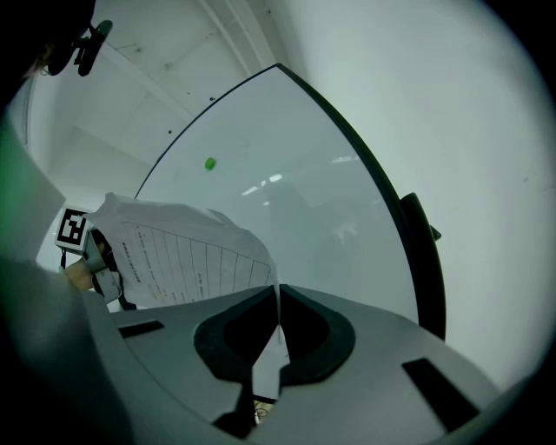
Question: Is it the case that the spot at (330, 240) lies farther from the camera than the spot at (270, 146)? Return a boolean.
Answer: False

Question: Does the spot at (353, 119) appear closer to the camera than the spot at (399, 177) in this picture? Return a boolean.
Answer: False

Question: What's the depth to the spot at (287, 172)? Tell me briefly.
Answer: 198 mm, roughly.

Question: does the spot at (267, 156) sit further than 100 mm away from the lens
Return a boolean.
Answer: True

Question: What's the depth of the spot at (169, 137) in this frame? Tell me briefly.
Answer: Somewhere near 1871 mm.

Question: how far is it the spot at (267, 156) to the spot at (330, 240)
Tell me briefly.
Answer: Around 175 mm.

Question: Can you measure the spot at (270, 146) to the spot at (169, 137)? Tell me briefly.
Answer: Estimated: 3115 mm.

